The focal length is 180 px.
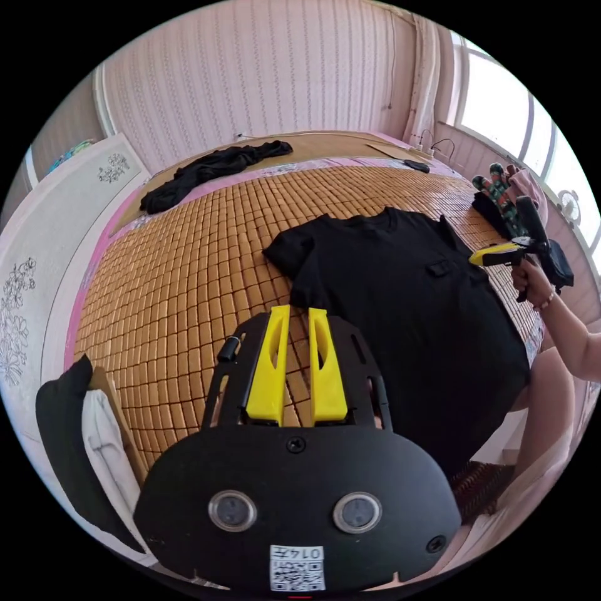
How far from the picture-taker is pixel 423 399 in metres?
0.184

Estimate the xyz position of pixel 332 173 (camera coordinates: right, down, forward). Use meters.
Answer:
(0.103, -0.455, 0.494)

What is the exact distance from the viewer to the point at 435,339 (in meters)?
0.221

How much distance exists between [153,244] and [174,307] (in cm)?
27.8

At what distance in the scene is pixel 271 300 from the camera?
263 mm

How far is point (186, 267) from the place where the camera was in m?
0.305

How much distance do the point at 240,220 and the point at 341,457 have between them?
17.32 inches

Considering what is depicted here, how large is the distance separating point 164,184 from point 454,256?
1005mm

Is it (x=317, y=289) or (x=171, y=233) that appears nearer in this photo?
(x=317, y=289)

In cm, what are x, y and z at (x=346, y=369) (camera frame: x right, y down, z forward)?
(2.0, 2.9, 7.7)

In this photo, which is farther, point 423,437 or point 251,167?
point 251,167

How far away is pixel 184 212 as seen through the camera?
0.421 meters

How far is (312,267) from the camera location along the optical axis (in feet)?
0.889

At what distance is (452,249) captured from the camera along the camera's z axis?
0.310 metres

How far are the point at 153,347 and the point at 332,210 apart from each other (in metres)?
0.463

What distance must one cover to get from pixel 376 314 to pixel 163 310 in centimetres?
36.0

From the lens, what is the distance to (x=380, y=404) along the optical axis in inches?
2.48

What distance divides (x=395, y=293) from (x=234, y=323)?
0.254 metres

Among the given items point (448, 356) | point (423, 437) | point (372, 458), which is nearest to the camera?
point (372, 458)

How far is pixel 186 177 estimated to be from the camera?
474 mm

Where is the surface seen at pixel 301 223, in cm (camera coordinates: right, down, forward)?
(-0.2, -17.8, 34.9)

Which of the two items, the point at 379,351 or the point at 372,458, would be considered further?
the point at 379,351

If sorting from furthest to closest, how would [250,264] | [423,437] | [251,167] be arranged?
[251,167], [250,264], [423,437]
